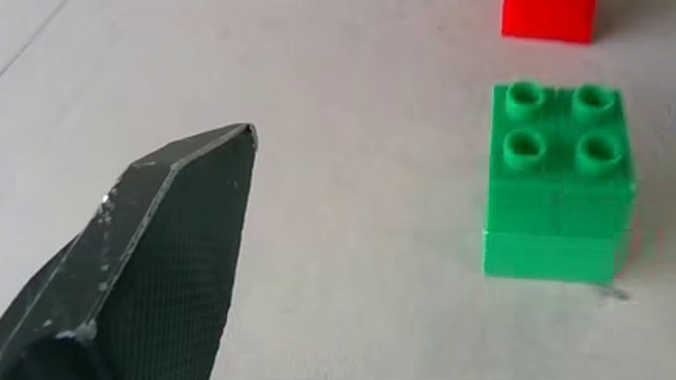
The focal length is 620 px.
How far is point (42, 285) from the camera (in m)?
0.06
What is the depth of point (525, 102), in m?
0.15
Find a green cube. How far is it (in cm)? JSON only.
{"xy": [561, 184], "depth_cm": 13.5}
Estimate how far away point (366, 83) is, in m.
0.21
